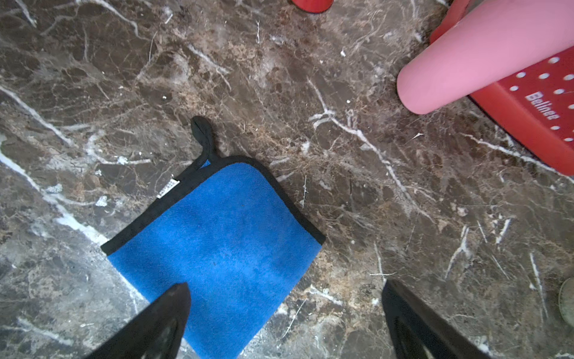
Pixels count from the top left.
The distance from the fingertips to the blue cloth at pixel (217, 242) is 5 inches.
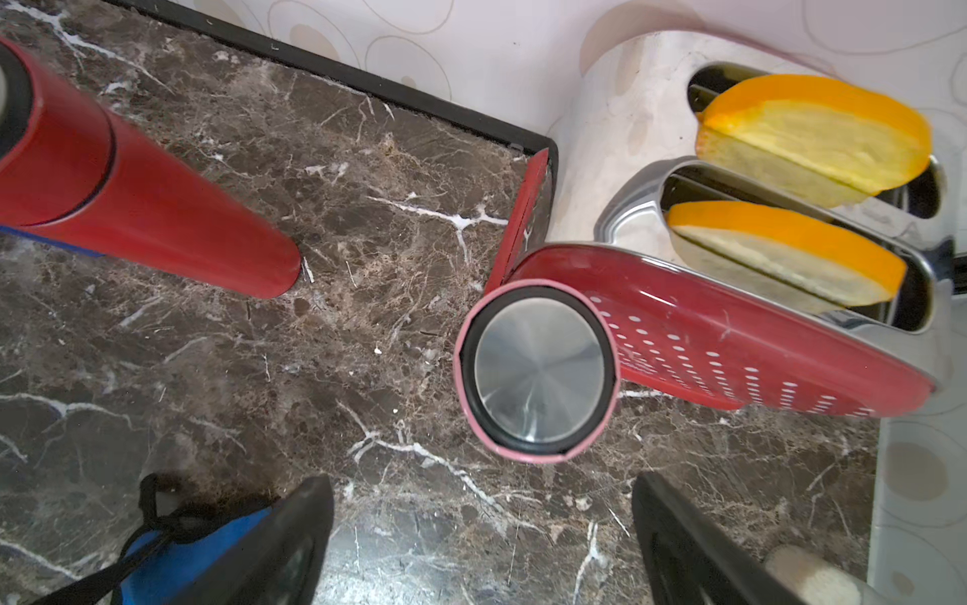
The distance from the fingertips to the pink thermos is 2 inches.
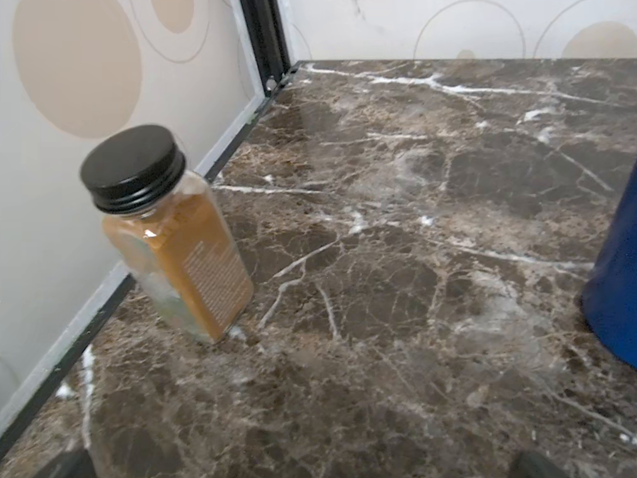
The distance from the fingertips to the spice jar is 5 inches.
